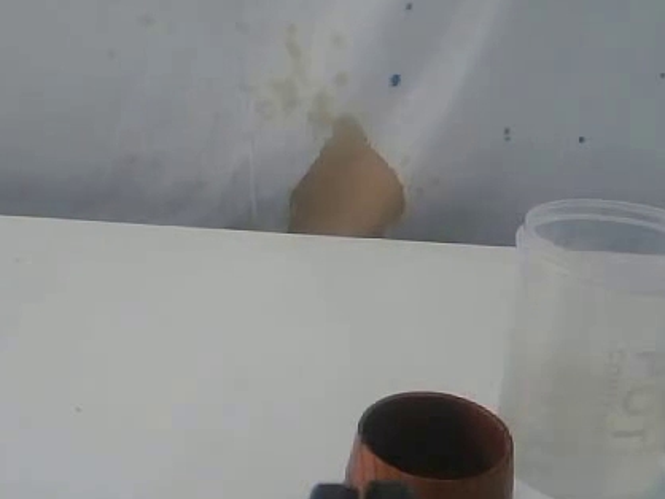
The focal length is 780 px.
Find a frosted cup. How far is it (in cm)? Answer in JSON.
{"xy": [616, 277], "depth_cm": 36.2}
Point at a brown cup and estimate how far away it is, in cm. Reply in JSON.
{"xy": [439, 444], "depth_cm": 37.4}
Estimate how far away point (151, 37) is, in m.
0.729
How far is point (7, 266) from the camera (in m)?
0.665
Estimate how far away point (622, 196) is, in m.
0.771
